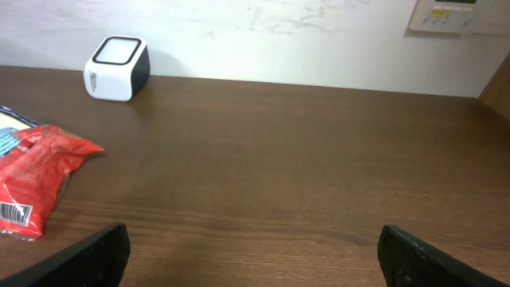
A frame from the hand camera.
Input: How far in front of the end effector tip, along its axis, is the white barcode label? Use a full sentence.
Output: Only counting the approach direction, the white barcode label is forward of the fingertip plane by 12.5 cm.
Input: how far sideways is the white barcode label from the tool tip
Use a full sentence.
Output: Centering the tool tip on the white barcode label calls for a sideways translation of 23.3 cm left.
